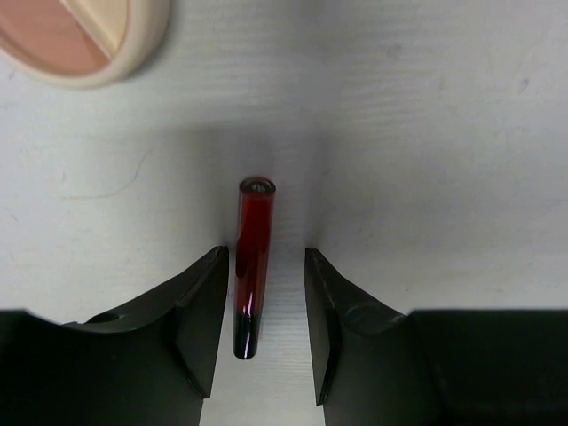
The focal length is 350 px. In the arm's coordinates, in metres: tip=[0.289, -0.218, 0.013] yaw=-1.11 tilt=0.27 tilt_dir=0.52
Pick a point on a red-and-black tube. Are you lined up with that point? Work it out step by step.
Red-and-black tube: at (251, 266)
Where the gripper would land: (264, 255)
Error right in the image: about -0.004 m
Error up in the image: about 0.000 m
Image right, in the arm's axes = (cos(yaw), sin(yaw)) = (cos(-1.11), sin(-1.11)) = (0.445, -0.896)
Image up, in the arm's axes = (-sin(yaw), cos(yaw)) = (0.896, 0.445)
Move = error right * image right + error up * image up = -0.004 * (0.445, -0.896) + 0.000 * (0.896, 0.445) = (-0.002, 0.004) m
Target = tip + move = (0.289, -0.218) + (-0.002, 0.004) = (0.287, -0.214) m
Distance to move = sqrt((-0.002)^2 + 0.004^2) = 0.004 m
Lined up (within 0.02 m)? 0.004 < 0.02, so yes
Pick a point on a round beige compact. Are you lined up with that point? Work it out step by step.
Round beige compact: at (81, 35)
Where the gripper would land: (264, 255)
Error right in the image: about -0.044 m
Error up in the image: about 0.087 m
Image right, in the arm's axes = (cos(yaw), sin(yaw)) = (cos(-1.11), sin(-1.11)) = (0.445, -0.896)
Image up, in the arm's axes = (-sin(yaw), cos(yaw)) = (0.896, 0.445)
Move = error right * image right + error up * image up = -0.044 * (0.445, -0.896) + 0.087 * (0.896, 0.445) = (0.058, 0.078) m
Target = tip + move = (0.289, -0.218) + (0.058, 0.078) = (0.347, -0.140) m
Distance to move = sqrt(0.058^2 + 0.078^2) = 0.097 m
Lined up (within 0.02 m)? 0.097 >= 0.02, so no
